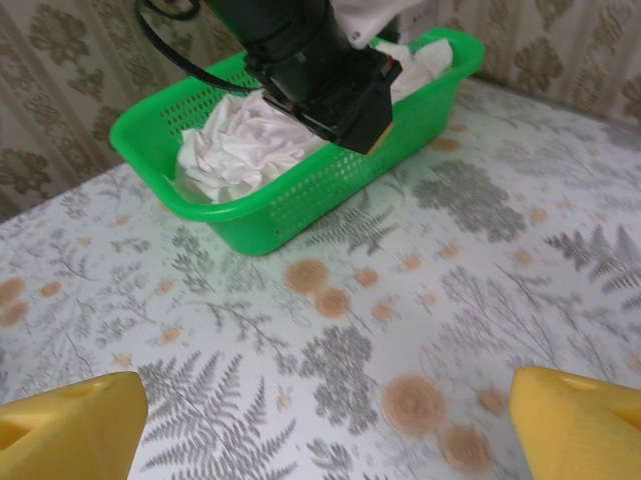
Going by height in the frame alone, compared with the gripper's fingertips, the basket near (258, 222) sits higher.
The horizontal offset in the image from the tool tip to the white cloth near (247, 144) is 7.5 cm to the left.
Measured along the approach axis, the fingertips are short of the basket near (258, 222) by 24.0 cm.
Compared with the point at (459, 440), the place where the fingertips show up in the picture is higher.
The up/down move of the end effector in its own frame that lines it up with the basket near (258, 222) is 5.6 cm down.
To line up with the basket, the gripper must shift left.
